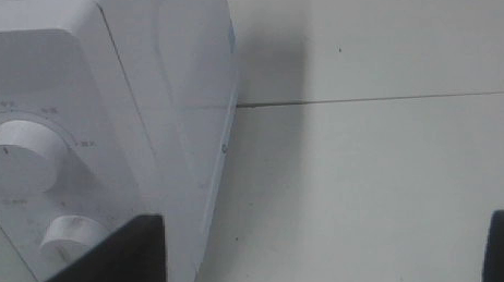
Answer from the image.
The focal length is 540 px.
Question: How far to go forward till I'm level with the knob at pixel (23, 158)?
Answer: 14.8 centimetres

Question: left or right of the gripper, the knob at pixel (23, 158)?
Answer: Left

